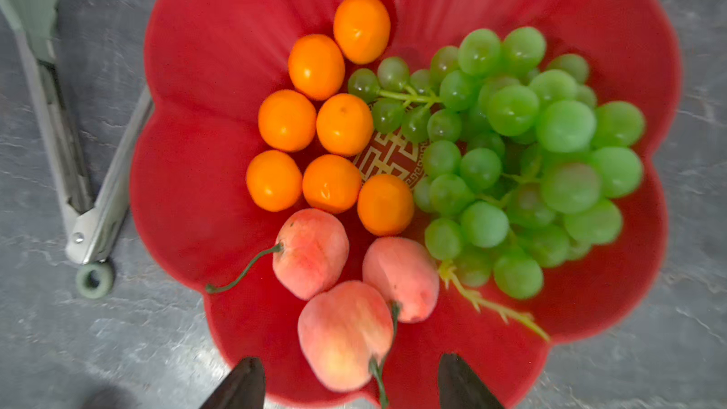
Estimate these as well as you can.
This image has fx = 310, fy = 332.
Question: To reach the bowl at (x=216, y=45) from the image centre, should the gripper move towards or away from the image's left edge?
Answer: Towards.

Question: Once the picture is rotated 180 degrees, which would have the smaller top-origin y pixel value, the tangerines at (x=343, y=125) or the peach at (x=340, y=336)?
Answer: The peach.

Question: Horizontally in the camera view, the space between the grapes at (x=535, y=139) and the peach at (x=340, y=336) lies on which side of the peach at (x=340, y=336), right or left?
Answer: Right.

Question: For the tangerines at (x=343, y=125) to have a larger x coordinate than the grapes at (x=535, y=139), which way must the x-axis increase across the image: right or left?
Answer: Left.

